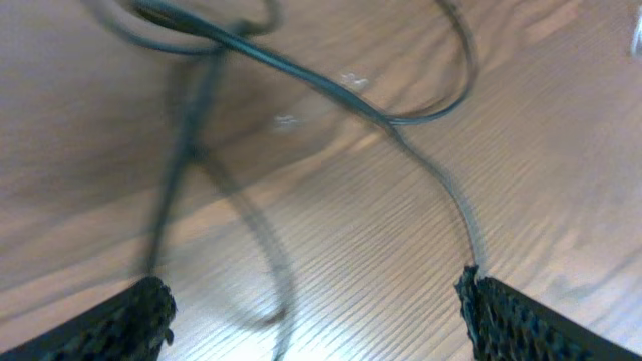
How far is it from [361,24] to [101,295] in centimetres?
25.9

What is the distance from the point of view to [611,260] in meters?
0.29

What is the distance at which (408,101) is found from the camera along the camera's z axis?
26.1 cm

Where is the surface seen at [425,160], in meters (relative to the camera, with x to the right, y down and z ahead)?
(0.080, -0.015, 0.256)

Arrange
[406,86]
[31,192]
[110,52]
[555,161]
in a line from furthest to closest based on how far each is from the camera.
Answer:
[555,161] > [406,86] > [110,52] > [31,192]

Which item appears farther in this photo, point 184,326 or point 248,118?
point 248,118

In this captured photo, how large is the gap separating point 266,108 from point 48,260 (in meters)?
0.15

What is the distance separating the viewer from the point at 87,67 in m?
0.20

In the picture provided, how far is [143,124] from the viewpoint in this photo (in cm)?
20.3

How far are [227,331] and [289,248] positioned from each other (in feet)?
0.20

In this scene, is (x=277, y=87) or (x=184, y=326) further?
(x=277, y=87)

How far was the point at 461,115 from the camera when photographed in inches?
10.79

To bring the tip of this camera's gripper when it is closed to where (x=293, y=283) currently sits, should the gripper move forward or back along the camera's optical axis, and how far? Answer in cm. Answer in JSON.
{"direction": "forward", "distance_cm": 11.5}

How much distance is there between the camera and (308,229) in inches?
8.64

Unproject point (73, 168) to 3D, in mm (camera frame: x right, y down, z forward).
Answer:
(-146, -6, 187)

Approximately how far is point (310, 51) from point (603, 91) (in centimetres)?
31.0

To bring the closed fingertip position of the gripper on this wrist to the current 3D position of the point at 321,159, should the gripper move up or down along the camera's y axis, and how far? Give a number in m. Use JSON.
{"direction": "up", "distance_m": 0.048}

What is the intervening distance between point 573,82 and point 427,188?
0.688ft

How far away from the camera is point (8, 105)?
7.25 inches

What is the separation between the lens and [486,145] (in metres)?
0.28

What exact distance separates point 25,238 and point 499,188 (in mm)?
324

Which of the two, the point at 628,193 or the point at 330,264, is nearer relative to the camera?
the point at 330,264

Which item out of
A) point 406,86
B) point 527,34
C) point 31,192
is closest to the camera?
point 31,192

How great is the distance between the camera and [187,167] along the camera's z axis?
0.672ft

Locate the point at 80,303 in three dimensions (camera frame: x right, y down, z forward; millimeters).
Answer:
(-133, 68, 177)

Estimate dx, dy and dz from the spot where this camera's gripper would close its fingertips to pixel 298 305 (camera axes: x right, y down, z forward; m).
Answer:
(-0.015, 0.047, 0.113)

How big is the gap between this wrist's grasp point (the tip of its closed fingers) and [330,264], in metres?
0.13
